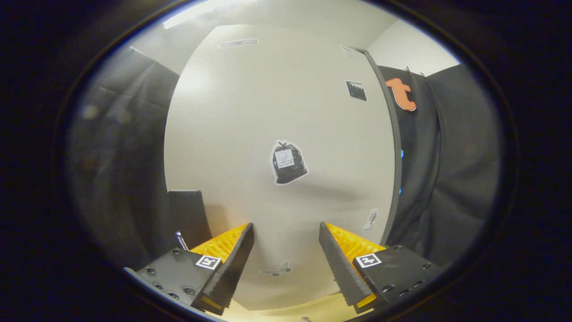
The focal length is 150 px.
How far away does the point at (411, 183) sit from the point where this was shot?
[A] 36.3 cm
[B] 63.5 cm
B
Please determine how far apart the point at (411, 183) and the point at (401, 201) are.
[A] 7.5 cm
[B] 4.2 cm
[C] 13.4 cm
[D] 2.4 cm
C
At what distance from the camera does the point at (401, 201) appear?
[A] 36.4 cm
[B] 66.2 cm
B
Work out how far the point at (408, 119) is from the point at (403, 137).
[A] 20.8 cm
[B] 9.7 cm
[C] 14.2 cm
C
How far is the point at (402, 160) to the point at (410, 183)?
[A] 8.3 cm
[B] 16.6 cm
[C] 33.0 cm
[D] 65.7 cm
B
How far does the camera sit from the point at (410, 183)?
[A] 123.0 cm
[B] 63.8 cm
B
